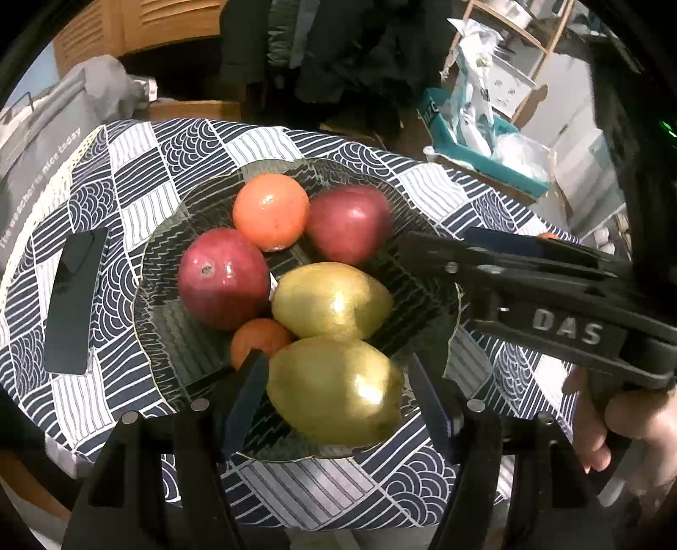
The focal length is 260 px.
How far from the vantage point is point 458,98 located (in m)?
0.402

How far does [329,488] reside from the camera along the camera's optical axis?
14.5 centimetres

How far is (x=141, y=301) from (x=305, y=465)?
0.175 m

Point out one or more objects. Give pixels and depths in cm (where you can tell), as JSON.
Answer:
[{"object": "pear", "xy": [334, 389], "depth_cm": 10.3}, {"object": "small orange", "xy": [258, 343]}]

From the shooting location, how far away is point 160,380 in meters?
0.132

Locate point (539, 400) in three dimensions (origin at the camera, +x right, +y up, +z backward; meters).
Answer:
(0.242, -0.137, -0.216)

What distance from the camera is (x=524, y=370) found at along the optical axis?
0.227 meters

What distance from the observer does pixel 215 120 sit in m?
0.252

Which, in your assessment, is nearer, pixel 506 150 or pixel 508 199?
pixel 508 199

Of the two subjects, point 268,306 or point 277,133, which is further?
point 277,133

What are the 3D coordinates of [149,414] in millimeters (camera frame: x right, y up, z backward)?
(-143, -99, -141)

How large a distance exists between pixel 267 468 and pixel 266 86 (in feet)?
2.180

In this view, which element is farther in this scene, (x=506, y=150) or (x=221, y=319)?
(x=506, y=150)

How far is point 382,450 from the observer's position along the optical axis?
168 millimetres

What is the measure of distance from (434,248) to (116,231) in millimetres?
298

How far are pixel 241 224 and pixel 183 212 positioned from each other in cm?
8.1

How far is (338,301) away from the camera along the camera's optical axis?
162 millimetres

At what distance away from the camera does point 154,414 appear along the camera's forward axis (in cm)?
14.3
